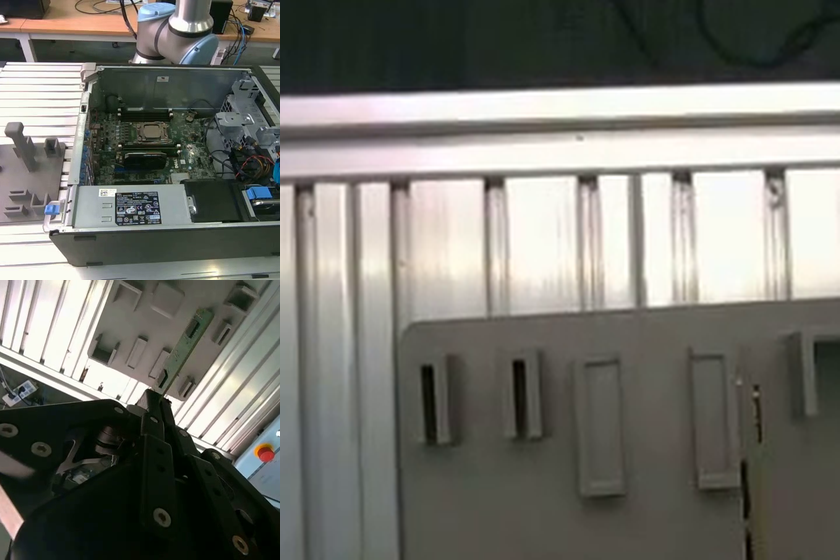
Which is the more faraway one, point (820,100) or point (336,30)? point (336,30)
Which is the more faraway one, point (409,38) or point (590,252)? point (409,38)
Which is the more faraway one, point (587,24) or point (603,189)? point (587,24)
